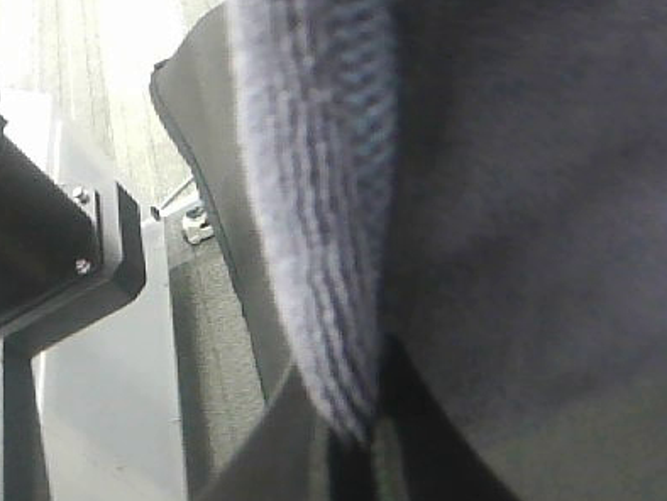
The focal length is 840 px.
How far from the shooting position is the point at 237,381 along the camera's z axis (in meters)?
1.398

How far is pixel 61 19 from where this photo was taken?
263.4 cm

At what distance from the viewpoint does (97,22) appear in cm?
250.9

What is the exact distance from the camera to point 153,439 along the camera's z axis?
1247 mm

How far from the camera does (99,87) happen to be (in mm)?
2255

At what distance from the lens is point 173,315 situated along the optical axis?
156.7 cm

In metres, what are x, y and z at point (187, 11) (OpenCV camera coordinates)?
(-0.403, -0.658, 2.290)

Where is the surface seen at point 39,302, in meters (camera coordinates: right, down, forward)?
(-0.191, 0.033, 0.561)

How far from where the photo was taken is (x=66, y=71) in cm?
240.0

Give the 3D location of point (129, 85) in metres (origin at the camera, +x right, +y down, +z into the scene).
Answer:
(-0.532, -0.430, 2.189)

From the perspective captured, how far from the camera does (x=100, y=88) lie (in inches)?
88.50

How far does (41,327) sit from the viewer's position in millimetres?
568
